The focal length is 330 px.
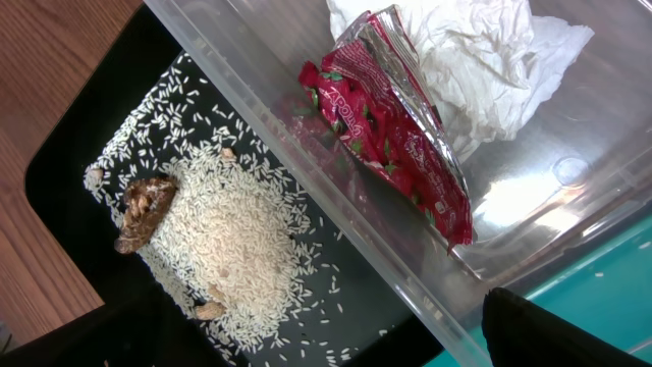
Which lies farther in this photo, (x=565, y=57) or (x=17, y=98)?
(x=17, y=98)

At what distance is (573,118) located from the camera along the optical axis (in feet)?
0.606

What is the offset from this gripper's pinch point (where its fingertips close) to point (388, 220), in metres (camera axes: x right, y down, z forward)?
(0.033, -0.015, 0.076)

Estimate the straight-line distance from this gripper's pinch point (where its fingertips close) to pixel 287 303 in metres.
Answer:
0.156

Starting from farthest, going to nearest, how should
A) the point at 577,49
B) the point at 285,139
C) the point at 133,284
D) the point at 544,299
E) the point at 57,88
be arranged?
the point at 57,88, the point at 133,284, the point at 544,299, the point at 577,49, the point at 285,139

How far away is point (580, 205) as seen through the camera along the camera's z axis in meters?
0.186

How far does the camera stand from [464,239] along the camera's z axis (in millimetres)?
164

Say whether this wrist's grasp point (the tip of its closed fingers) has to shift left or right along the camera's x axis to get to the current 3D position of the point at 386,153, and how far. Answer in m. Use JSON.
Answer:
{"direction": "right", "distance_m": 0.031}

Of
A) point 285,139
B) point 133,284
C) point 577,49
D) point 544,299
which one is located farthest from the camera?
point 133,284

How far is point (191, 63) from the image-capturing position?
0.242 m

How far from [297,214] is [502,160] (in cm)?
13.4

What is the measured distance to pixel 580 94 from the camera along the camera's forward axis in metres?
0.183

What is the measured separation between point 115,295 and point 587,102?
1.079ft

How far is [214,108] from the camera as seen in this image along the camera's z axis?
24.0cm

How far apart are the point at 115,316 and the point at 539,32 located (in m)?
0.205

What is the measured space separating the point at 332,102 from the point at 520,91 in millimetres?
100

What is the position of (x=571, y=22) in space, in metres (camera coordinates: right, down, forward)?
(0.135, -0.090, 0.181)

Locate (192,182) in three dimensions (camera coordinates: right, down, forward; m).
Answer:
(-0.102, -0.001, 0.249)

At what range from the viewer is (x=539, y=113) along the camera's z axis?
7.41 inches

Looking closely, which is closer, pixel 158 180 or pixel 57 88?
pixel 158 180

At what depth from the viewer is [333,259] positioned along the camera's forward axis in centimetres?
22.9

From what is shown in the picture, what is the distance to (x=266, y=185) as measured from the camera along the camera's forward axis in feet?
0.771

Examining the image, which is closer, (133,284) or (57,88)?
(133,284)

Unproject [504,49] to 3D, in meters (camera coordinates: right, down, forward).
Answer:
(0.087, -0.066, 0.161)

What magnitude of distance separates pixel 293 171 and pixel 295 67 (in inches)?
4.69

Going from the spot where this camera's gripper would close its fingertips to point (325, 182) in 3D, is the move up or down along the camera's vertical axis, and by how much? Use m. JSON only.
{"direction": "up", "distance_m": 0.034}

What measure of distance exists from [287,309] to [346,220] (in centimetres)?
14.8
